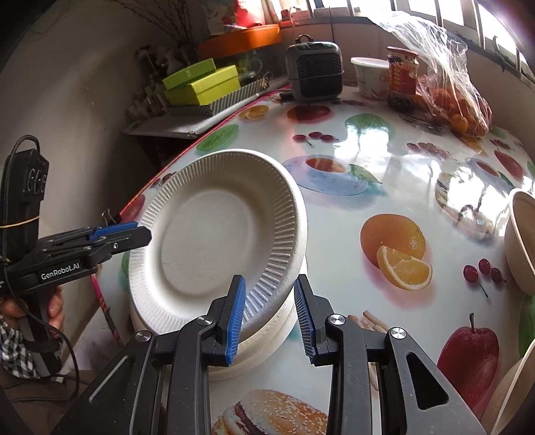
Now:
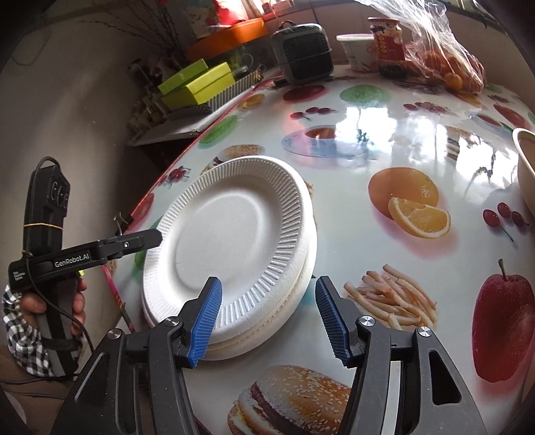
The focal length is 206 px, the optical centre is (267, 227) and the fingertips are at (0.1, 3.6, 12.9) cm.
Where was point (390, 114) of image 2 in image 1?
[392, 152]
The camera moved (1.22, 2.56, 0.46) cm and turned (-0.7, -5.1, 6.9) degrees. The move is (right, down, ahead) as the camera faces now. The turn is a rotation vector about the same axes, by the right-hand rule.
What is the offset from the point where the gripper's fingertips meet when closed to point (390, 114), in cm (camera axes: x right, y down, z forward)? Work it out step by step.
In image 1: (392, 152)
Lens distortion: too large to triangulate
Depth ≈ 20.4 cm
Right of the camera ≈ 16.2 cm
Down from the camera ≈ -14.8 cm
From the fingertips = (right, down, depth) - fingertips = (16.2, -14.8, 20.4) - (0.1, 3.6, 12.9) = (16.1, -18.4, 7.5) cm
Between the fingers? no
